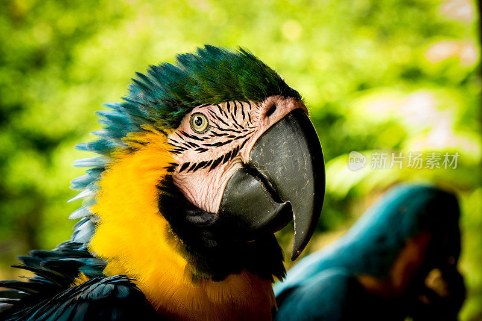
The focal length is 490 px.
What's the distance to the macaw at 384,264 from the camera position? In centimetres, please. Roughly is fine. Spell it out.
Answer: thirty-three centimetres
